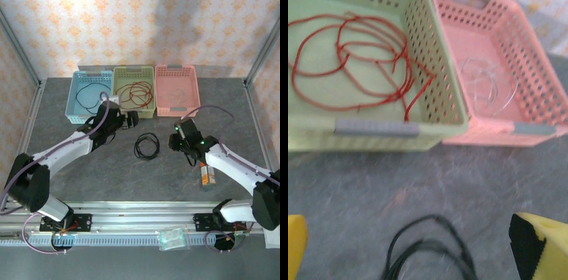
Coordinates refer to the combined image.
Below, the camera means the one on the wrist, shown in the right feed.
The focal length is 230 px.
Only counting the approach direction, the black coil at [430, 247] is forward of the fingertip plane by 11.4cm.
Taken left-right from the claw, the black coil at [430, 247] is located 2.7cm right.
